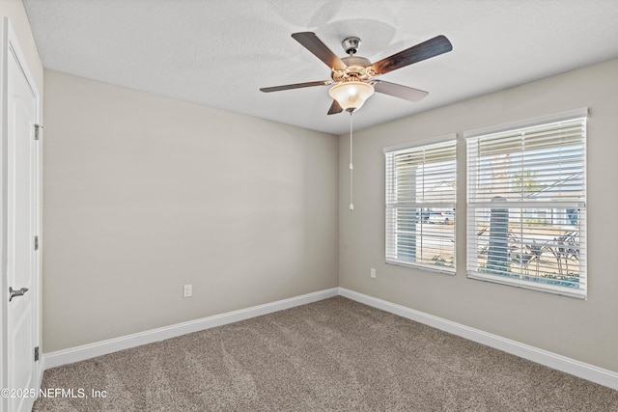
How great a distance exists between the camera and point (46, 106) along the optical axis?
8.23 ft

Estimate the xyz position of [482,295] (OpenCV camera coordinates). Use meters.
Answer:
(1.66, 0.86, 3.06)

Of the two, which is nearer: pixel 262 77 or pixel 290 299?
pixel 262 77

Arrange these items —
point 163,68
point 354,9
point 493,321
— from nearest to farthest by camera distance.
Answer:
point 354,9
point 163,68
point 493,321

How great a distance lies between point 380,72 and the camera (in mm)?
1965

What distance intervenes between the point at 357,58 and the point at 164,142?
2.07m

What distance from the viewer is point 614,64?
7.60 ft

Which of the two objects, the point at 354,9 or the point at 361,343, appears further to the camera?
the point at 361,343

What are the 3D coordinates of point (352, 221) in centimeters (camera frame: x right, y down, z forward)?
(61, 21, 444)

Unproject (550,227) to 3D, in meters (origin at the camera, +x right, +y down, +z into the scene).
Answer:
(2.00, 0.18, 2.65)

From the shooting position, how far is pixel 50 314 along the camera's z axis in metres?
2.53

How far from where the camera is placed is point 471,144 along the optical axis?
10.4ft

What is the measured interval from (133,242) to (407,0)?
2.83 metres

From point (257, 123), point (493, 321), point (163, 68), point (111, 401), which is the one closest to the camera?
point (111, 401)

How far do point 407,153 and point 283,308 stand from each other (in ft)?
7.91

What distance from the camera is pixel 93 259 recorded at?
8.91 feet

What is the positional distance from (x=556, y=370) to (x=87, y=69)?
4405 millimetres

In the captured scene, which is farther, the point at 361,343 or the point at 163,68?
the point at 361,343

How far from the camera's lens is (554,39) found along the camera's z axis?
2.04m

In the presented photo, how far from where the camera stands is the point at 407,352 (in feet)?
9.36

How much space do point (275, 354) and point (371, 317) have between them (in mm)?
1349

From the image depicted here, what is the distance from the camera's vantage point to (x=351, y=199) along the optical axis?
4438 millimetres

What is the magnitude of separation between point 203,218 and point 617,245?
3490 millimetres
